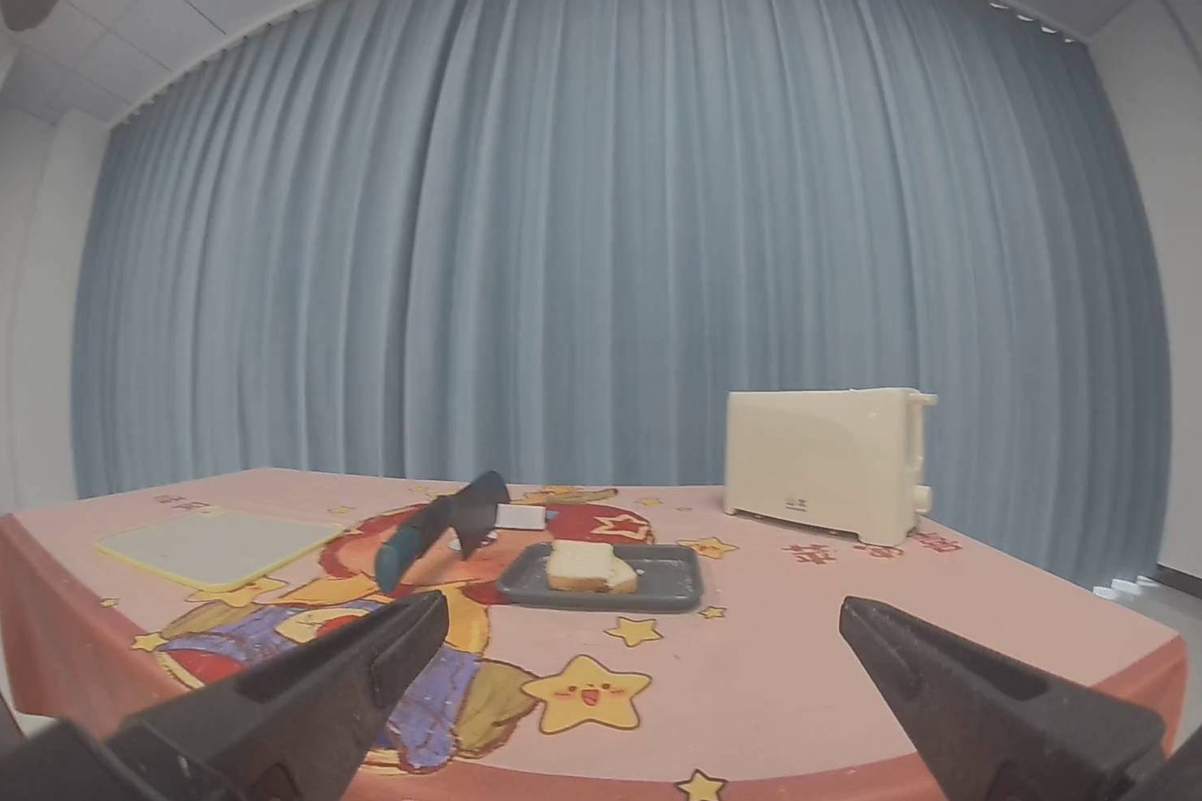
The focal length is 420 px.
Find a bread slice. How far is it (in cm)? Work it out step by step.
Position in the image: (580, 565)
Edge pixels: (546, 563), (613, 569)
Size in the image = sqrt((613 - 546)**2 + (569 - 563)**2) = 67 px
True size ~ 5.0 cm
Depth = focal length * true size / size in the image = 420 * 5.0 / 67 = 31.3 cm
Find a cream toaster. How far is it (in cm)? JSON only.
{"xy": [811, 458], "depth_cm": 43.4}
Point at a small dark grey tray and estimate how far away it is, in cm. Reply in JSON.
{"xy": [666, 570], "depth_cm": 34.7}
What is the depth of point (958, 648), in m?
0.061
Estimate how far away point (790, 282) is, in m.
1.185
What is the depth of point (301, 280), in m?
1.231
